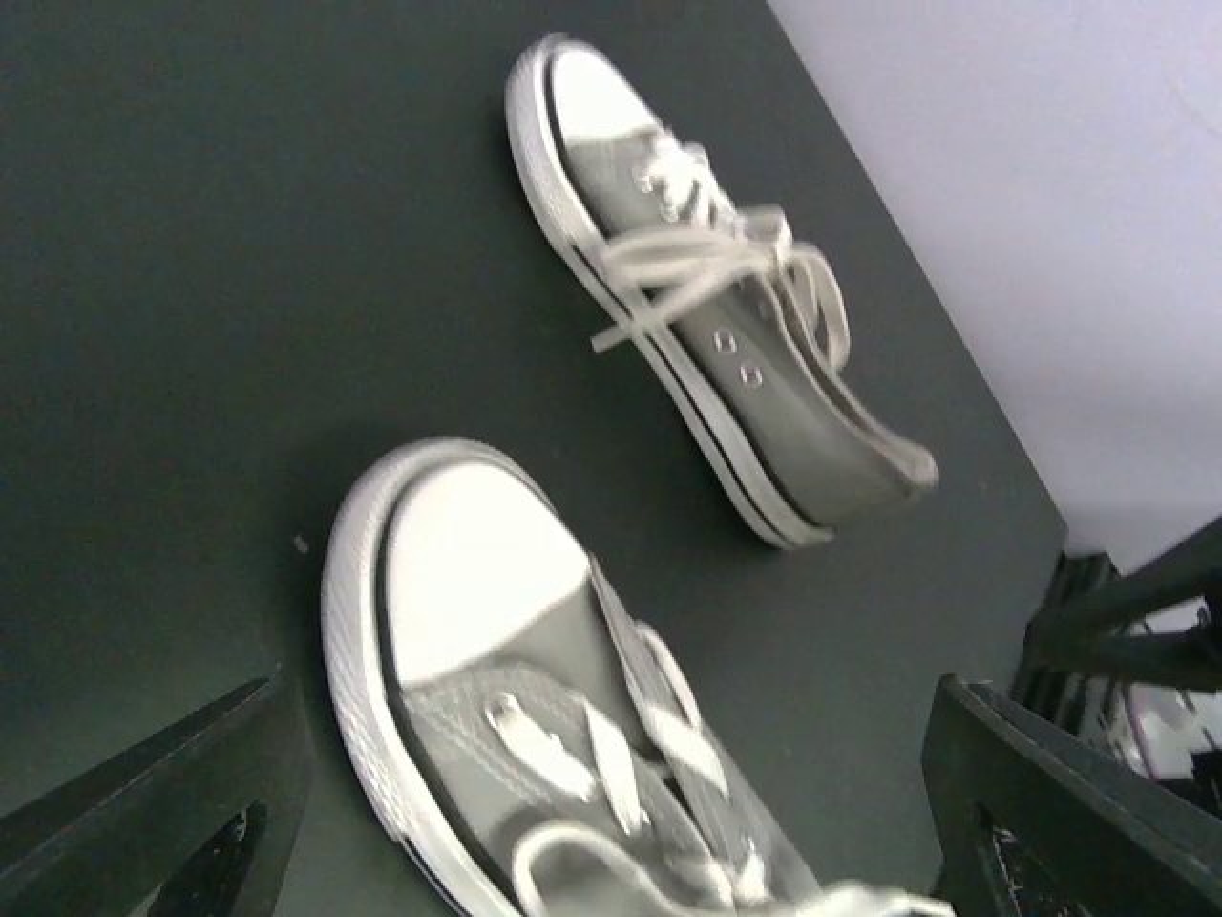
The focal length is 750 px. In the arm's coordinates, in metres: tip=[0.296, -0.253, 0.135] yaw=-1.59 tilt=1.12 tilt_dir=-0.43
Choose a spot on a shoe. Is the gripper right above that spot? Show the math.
Shoe: pixel (707, 281)
Where the gripper would land: (281, 799)
Gap right in the picture ≈ 0.101 m
Gap up in the picture ≈ 0.190 m
Picture right, in the arm's axes = (cos(yaw), sin(yaw)) = (cos(-1.59), sin(-1.59)) = (-0.019, -1.000)
Picture up, in the arm's axes = (-sin(yaw), cos(yaw)) = (1.000, -0.019)
Move = gap right · picture right + gap up · picture up = 0.101 · (-0.019, -1.000) + 0.190 · (1.000, -0.019) = (0.188, -0.105) m
Goal = tip + move = (0.296, -0.253) + (0.188, -0.105) = (0.484, -0.358) m
Distance to move = √(0.188² + (-0.105)²) = 0.215 m
Lined up (within 0.02 m)? 0.215 ≥ 0.02, so no
